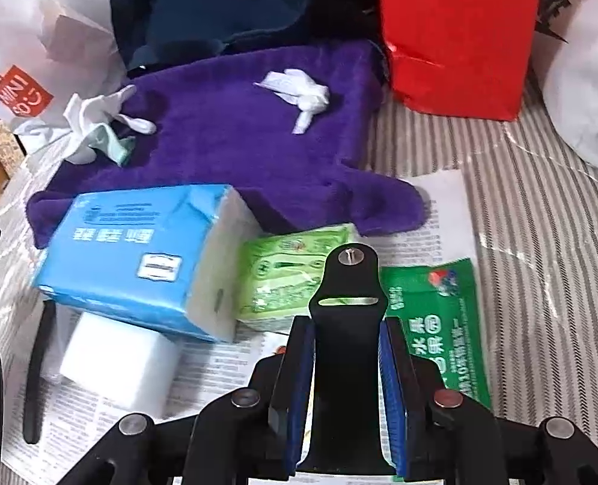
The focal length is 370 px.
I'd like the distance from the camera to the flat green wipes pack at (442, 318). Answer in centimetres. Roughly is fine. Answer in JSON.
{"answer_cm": 19}
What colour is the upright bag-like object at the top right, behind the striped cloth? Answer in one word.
Red
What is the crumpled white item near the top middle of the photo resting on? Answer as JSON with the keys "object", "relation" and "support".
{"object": "crumpled white item", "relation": "on", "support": "purple cloth"}
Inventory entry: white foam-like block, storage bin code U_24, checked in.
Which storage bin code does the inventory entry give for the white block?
Bin code U_24
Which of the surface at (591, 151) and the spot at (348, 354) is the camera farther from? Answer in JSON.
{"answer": "surface at (591, 151)"}
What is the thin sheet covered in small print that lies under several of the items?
It looks like a sheet of newspaper.
